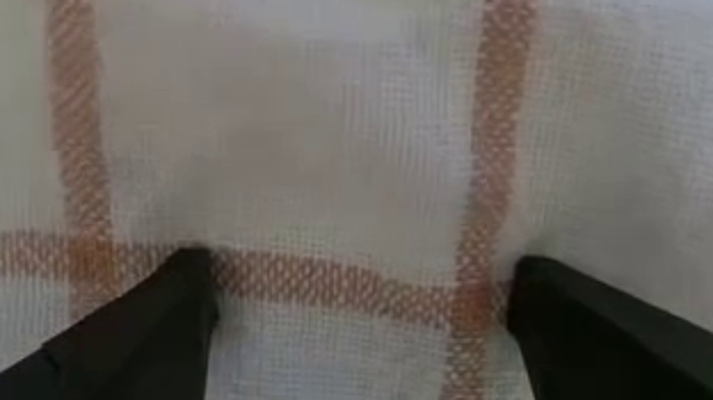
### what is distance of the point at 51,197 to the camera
around 10.2 centimeters

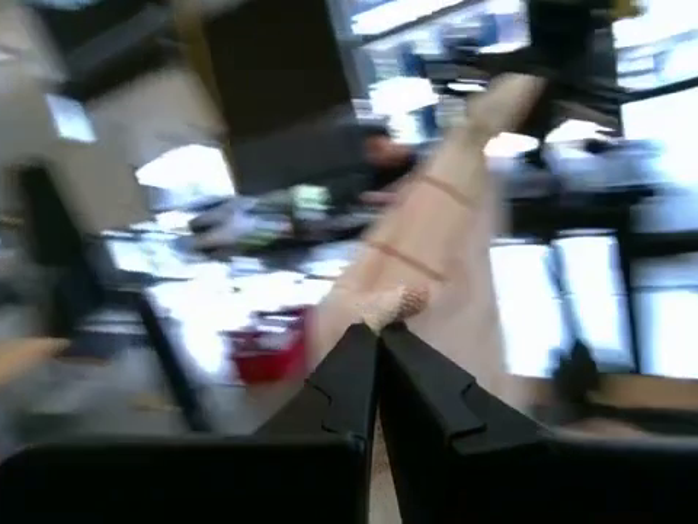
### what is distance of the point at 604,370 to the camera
around 77.3 centimeters

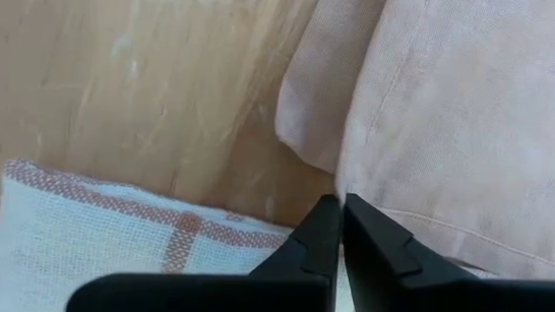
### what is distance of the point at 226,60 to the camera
around 11.0 centimeters

